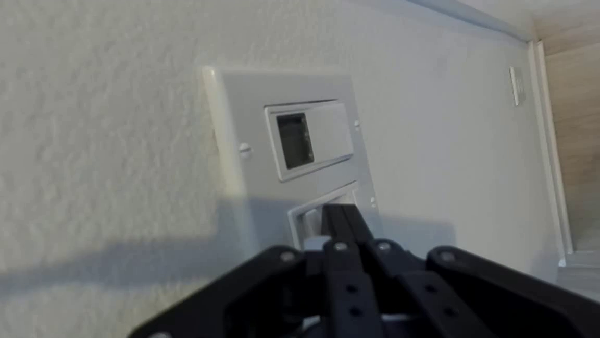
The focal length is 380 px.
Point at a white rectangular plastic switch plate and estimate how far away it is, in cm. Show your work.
Pixel: (277, 194)
Opposite edges: (277, 72), (304, 239)
Size in pixels = sqrt((304 - 277)^2 + (239 - 72)^2) = 169 px
Real size ≈ 7.5 cm
Depth = focal length * real size / size in pixels = 380 * 7.5 / 169 = 16.9 cm
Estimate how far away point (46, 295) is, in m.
0.10
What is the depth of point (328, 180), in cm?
19.1
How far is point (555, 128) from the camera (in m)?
1.05
